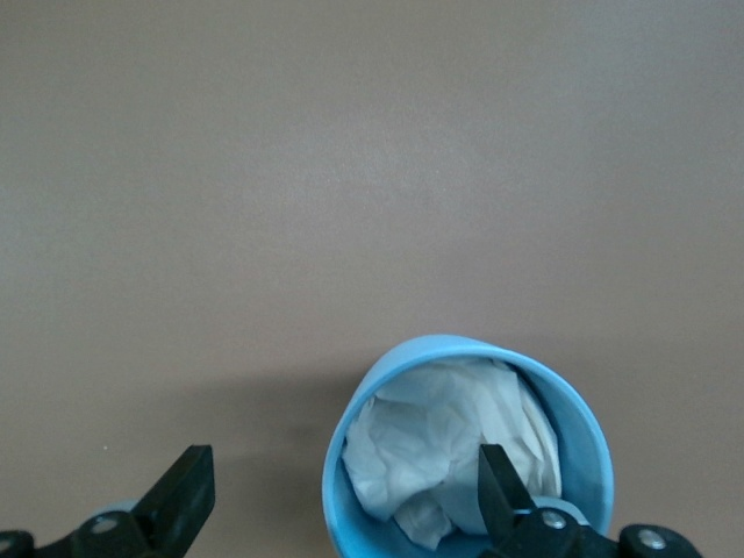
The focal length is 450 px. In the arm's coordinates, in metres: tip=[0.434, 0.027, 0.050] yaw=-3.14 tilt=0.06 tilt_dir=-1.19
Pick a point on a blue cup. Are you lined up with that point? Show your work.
Blue cup: at (360, 535)
Spot straight below the gripper: (347, 454)
Offset right in the image ≈ 0.006 m
Offset up in the image ≈ -0.013 m
Image right, in the arm's axes = (cos(yaw), sin(yaw)) = (cos(-3.14), sin(-3.14)) = (-1.000, -0.002)
Image up, in the arm's axes = (-sin(yaw), cos(yaw)) = (0.002, -1.000)
Move = offset right * image right + offset up * image up = 0.006 * (-1.000, -0.002) + (-0.013) * (0.002, -1.000) = (-0.006, 0.013) m
Target = tip + move = (0.434, 0.027) + (-0.006, 0.013) = (0.428, 0.040) m
Length of the move = sqrt((-0.006)^2 + 0.013^2) = 0.014 m
Lined up (within 0.02 m)? 0.014 < 0.02, so yes
